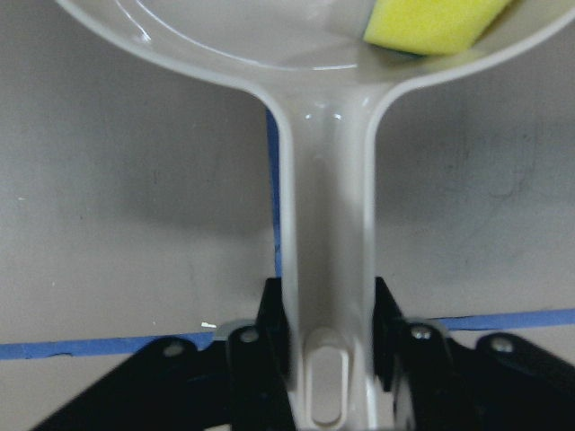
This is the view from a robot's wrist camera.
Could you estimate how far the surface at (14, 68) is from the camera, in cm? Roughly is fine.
It's roughly 20 cm from the lens.
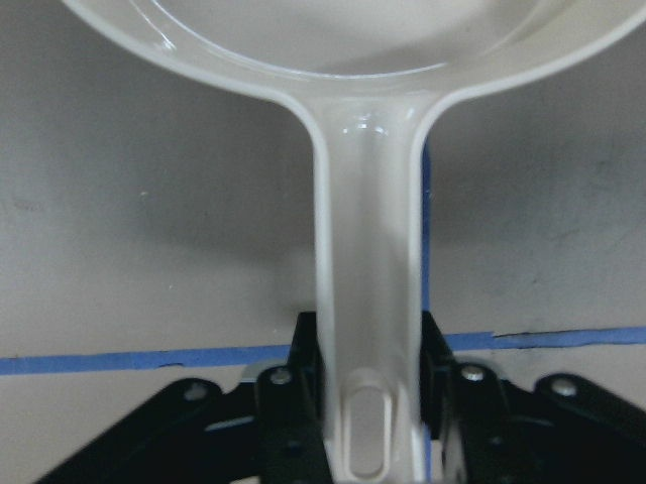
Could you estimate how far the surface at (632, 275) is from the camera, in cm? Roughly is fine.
It's roughly 23 cm from the lens.
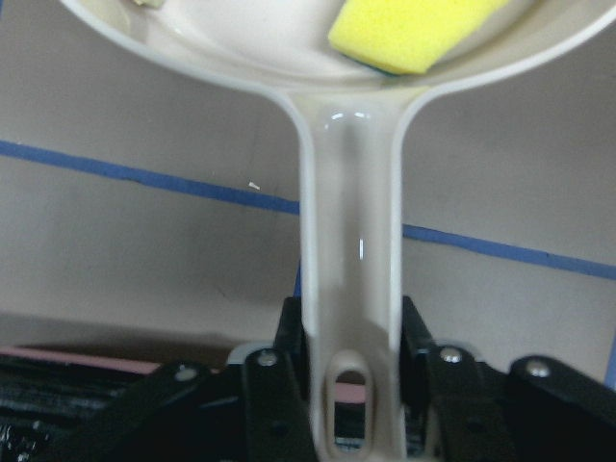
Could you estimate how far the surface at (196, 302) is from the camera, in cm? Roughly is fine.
It's roughly 30 cm from the lens.
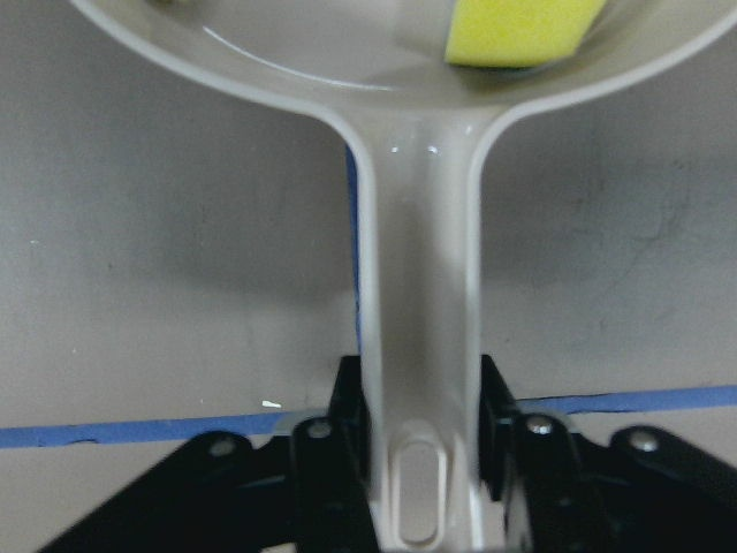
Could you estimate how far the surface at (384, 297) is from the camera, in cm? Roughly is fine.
It's roughly 14 cm from the lens.
